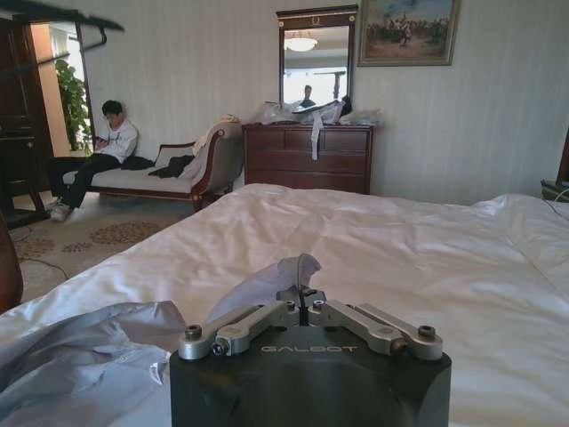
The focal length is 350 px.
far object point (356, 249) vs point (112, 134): Point (112, 134).
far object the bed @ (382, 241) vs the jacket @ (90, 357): The bed.
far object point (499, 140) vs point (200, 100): Point (200, 100).
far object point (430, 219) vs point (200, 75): Point (200, 75).
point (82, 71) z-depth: 418 cm.
